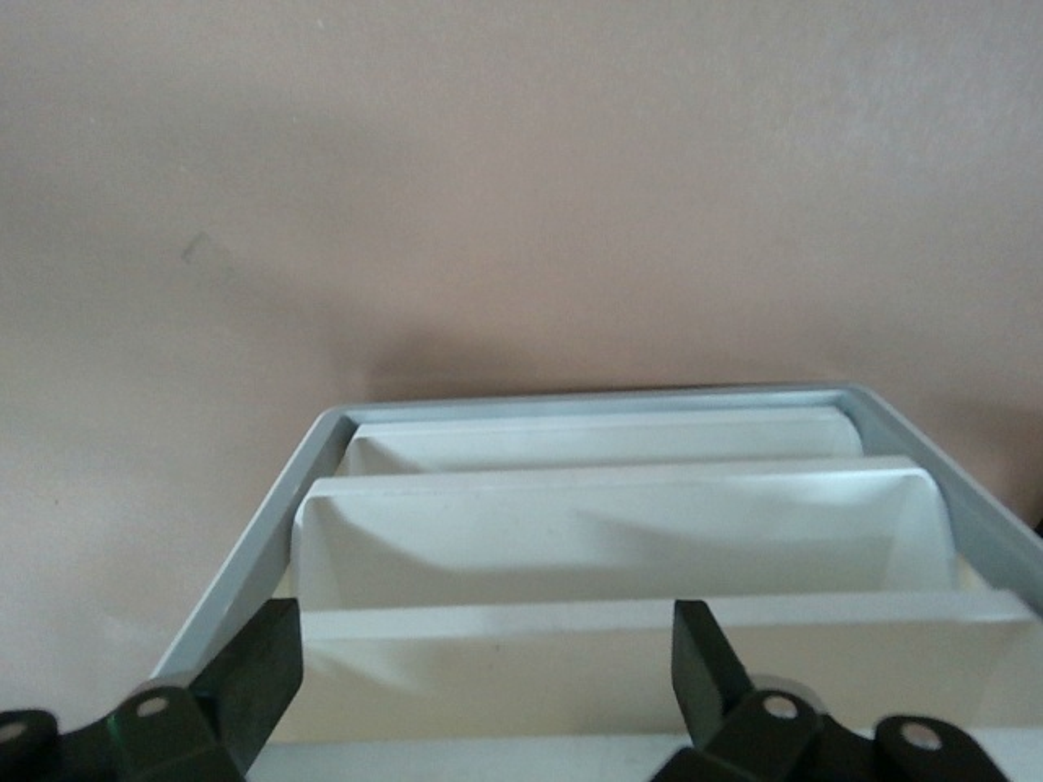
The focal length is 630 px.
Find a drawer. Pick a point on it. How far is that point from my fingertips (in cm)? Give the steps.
Where the fingertips would meet: at (487, 636), depth ≈ 16.4 cm
Drawer: at (613, 540), depth ≈ 26.7 cm
Ahead = object depth - fingertip depth = 26.7 - 16.4 = 10.3 cm
Right of the fingertips ≈ 4.7 cm
Down from the fingertips ≈ -0.2 cm
Total distance = sqrt(ahead^2 + right^2 + down^2) = sqrt(10.3^2 + 4.7^2 + (-0.2)^2) = 11.3 cm
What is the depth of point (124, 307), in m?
0.33
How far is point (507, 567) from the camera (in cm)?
27.6
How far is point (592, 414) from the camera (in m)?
0.33
